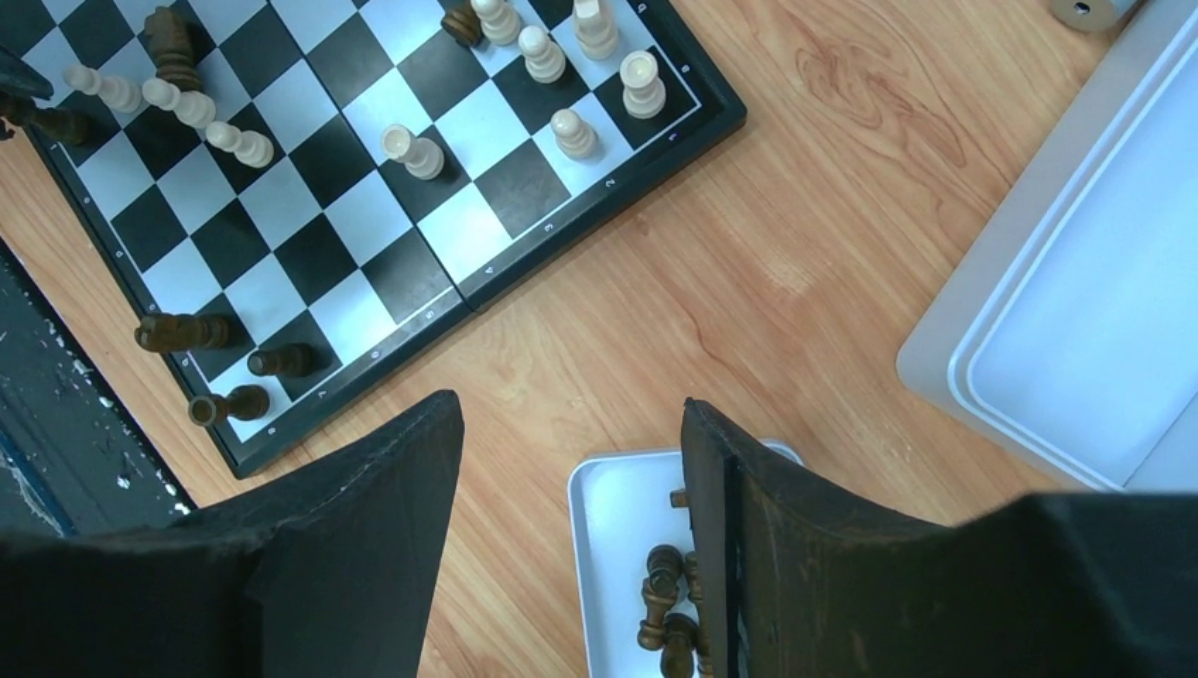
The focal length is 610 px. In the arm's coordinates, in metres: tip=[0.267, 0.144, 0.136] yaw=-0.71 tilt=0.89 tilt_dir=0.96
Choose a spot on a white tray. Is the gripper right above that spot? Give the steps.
White tray: at (626, 521)
Going straight down, the gripper lands at: (616, 378)
Error right in the image ≈ 0.004 m
Error up in the image ≈ -0.065 m
Image right, in the arm's axes = (cos(yaw), sin(yaw)) = (cos(-0.71), sin(-0.71)) = (0.758, -0.652)
Image up, in the arm's axes = (-sin(yaw), cos(yaw)) = (0.652, 0.758)
Move = error right × image right + error up × image up = 0.004 × (0.758, -0.652) + (-0.065) × (0.652, 0.758) = (-0.039, -0.052) m
Target = tip + move = (0.267, 0.144) + (-0.039, -0.052) = (0.228, 0.092) m
Distance to move = √((-0.039)² + (-0.052)²) = 0.065 m
Lined up (within 0.02 m)? 0.065 ≥ 0.02, so no
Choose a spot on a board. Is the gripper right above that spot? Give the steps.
Board: at (346, 254)
Going straight down, the gripper lands at: (616, 378)
Error right in the image ≈ -0.120 m
Error up in the image ≈ 0.055 m
Image right, in the arm's axes = (cos(yaw), sin(yaw)) = (cos(-0.71), sin(-0.71)) = (0.758, -0.652)
Image up, in the arm's axes = (-sin(yaw), cos(yaw)) = (0.652, 0.758)
Move = error right × image right + error up × image up = -0.120 × (0.758, -0.652) + 0.055 × (0.652, 0.758) = (-0.055, 0.120) m
Target = tip + move = (0.267, 0.144) + (-0.055, 0.120) = (0.212, 0.264) m
Distance to move = √((-0.055)² + 0.120²) = 0.132 m
Lined up (within 0.02 m)? 0.132 ≥ 0.02, so no
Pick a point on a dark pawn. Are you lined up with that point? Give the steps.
Dark pawn: at (243, 406)
Going straight down, the gripper lands at: (616, 378)
Error right in the image ≈ -0.165 m
Error up in the image ≈ -0.012 m
Image right, in the arm's axes = (cos(yaw), sin(yaw)) = (cos(-0.71), sin(-0.71)) = (0.758, -0.652)
Image up, in the arm's axes = (-sin(yaw), cos(yaw)) = (0.652, 0.758)
Move = error right × image right + error up × image up = -0.165 × (0.758, -0.652) + (-0.012) × (0.652, 0.758) = (-0.133, 0.098) m
Target = tip + move = (0.267, 0.144) + (-0.133, 0.098) = (0.134, 0.242) m
Distance to move = √((-0.133)² + 0.098²) = 0.165 m
Lined up (within 0.02 m)? 0.165 ≥ 0.02, so no
